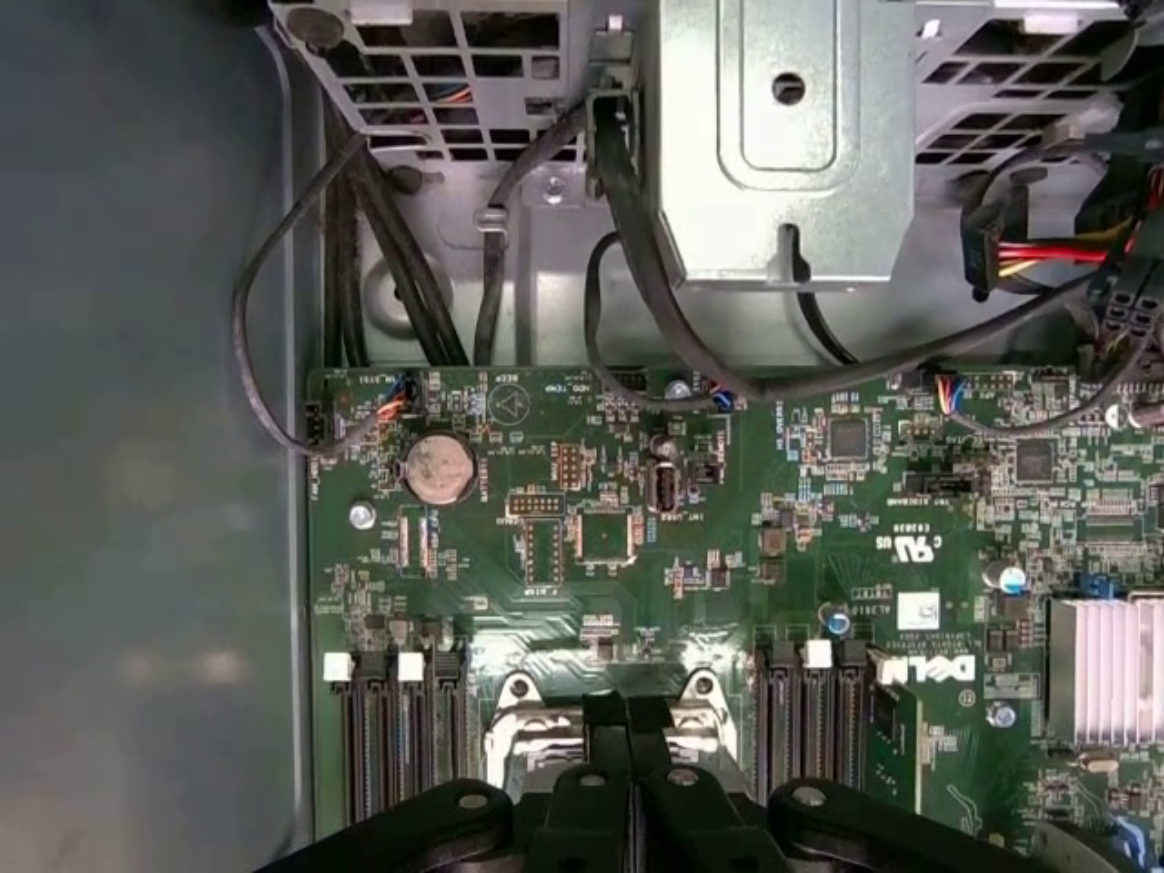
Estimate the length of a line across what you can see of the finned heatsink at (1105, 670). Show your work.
Real span ≈ 4.3 cm
Edges: (1105, 601), (1105, 742)
Span in the image = 742 - 601 = 141 px
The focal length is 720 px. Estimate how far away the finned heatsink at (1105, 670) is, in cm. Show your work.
Depth = focal length * real span / span in the image = 720 * 4.3 / 141 = 22.0 cm
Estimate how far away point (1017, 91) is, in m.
0.17
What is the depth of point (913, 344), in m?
0.23
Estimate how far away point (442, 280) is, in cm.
23.1
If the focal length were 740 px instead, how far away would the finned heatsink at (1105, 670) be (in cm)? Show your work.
Depth = focal length * real span / span in the image = 740 * 4.3 / 141 = 22.6 cm
